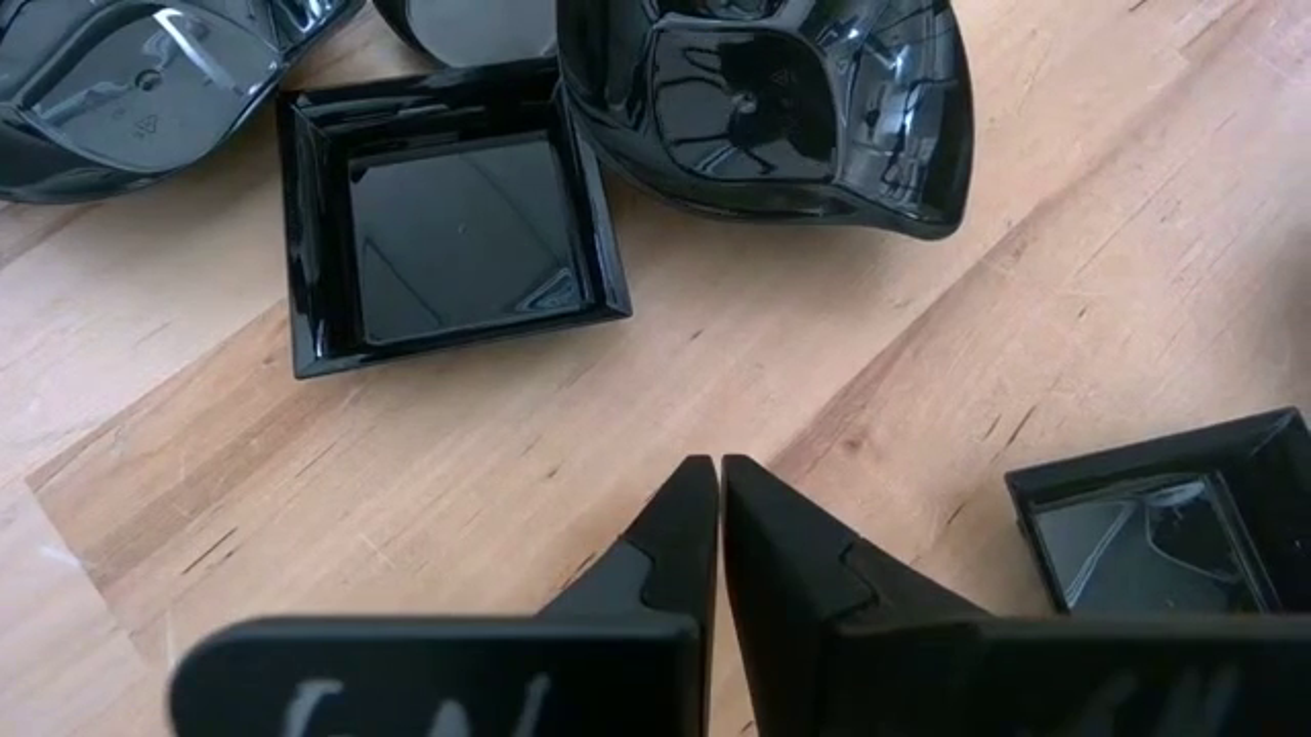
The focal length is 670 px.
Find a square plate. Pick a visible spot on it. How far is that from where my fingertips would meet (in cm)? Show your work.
Where the fingertips would meet: at (722, 491), depth ~ 11.0 cm
Square plate: at (453, 252), depth ~ 14.2 cm
Forward = object depth - fingertip depth = 14.2 - 11.0 = 3.2 cm
Right of the fingertips ~ -5.5 cm
Down from the fingertips ~ -4.5 cm
Distance = sqrt(forward**2 + right**2 + down**2) = sqrt(3.2**2 + (-5.5)**2 + (-4.5)**2) = 7.8 cm
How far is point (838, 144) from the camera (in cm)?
15.4
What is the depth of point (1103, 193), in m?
0.159
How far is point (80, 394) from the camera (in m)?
0.132
